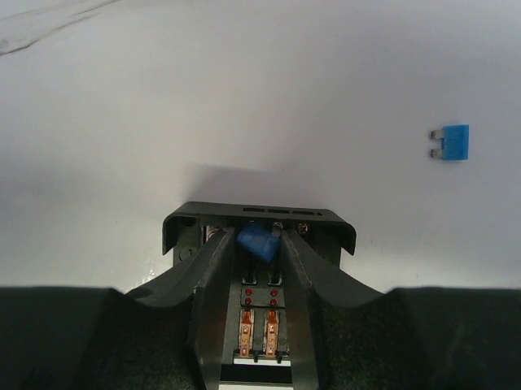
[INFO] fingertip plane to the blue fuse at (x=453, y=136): 5 centimetres
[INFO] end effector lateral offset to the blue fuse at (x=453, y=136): 11 centimetres to the right
